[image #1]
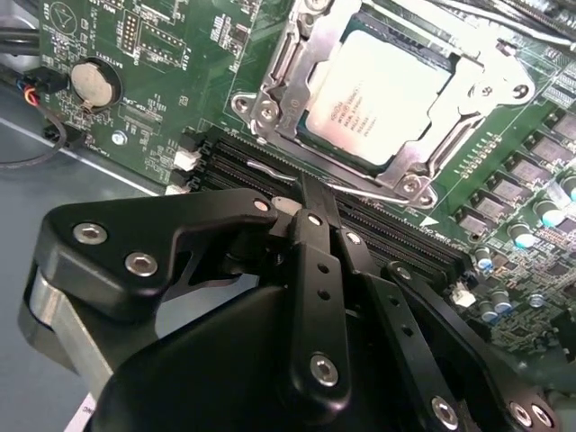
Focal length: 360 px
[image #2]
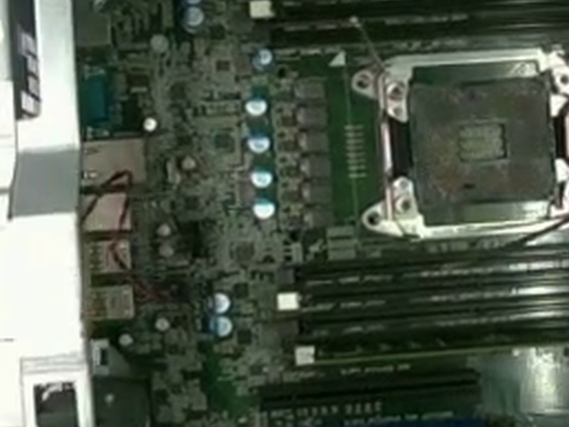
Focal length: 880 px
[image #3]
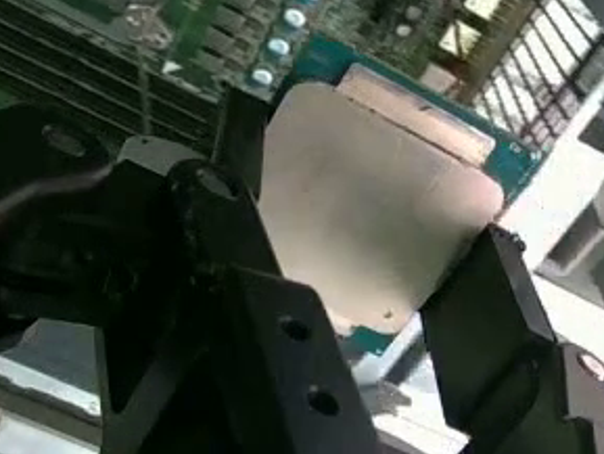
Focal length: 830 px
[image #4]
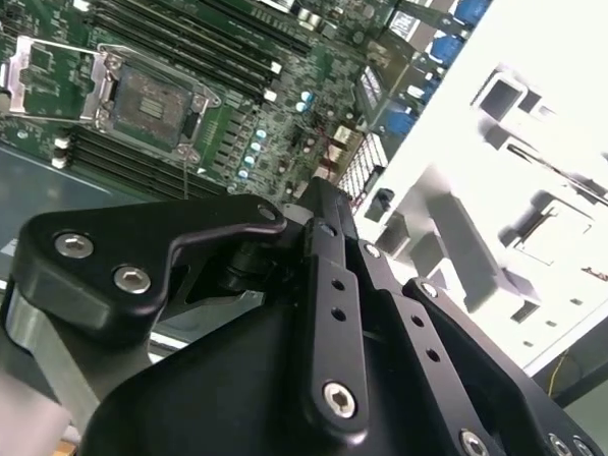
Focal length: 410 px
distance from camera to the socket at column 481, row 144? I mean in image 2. Maybe 36.6 cm.
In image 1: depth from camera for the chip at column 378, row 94 About 13.7 cm from the camera.
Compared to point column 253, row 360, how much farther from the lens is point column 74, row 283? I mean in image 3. The gap is 2.6 cm.
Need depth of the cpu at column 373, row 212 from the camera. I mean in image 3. 14.7 cm.
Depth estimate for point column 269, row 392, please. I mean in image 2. Close to 35.6 cm.
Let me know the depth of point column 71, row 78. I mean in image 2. The camera is 21.7 cm from point column 71, row 78.
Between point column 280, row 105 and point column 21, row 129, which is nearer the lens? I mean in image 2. Going with point column 21, row 129.
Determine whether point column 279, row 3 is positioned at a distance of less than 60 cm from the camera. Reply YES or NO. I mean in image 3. YES
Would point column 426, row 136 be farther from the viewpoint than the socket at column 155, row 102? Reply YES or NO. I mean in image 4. NO
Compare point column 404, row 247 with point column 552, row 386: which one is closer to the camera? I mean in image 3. Should be point column 552, row 386.
